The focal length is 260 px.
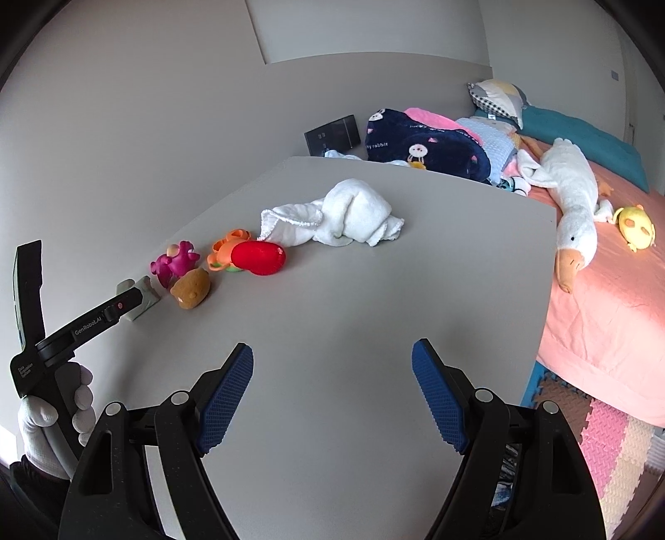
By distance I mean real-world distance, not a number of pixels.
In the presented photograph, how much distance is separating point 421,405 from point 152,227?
0.445 metres

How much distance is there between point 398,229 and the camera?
0.734ft

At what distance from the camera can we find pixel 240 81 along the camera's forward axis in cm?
34.0

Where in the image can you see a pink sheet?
(602, 311)

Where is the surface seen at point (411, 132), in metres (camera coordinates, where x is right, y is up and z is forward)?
(0.180, 0.333, 0.489)

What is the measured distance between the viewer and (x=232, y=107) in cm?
35.7

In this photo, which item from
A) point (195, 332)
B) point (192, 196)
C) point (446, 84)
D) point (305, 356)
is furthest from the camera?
point (446, 84)

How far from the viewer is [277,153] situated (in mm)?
470

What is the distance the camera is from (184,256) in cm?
25.8

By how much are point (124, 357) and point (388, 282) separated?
0.956 feet

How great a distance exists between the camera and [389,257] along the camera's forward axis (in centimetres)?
22.1

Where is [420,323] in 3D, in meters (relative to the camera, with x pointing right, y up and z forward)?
(0.062, -0.031, 0.170)

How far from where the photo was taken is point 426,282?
19.4 centimetres

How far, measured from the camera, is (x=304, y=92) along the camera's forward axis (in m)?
0.443

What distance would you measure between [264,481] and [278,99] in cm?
57.2

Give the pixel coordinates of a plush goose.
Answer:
(574, 207)

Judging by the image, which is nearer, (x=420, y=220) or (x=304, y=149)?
(x=420, y=220)

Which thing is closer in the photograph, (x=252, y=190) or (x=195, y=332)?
(x=195, y=332)
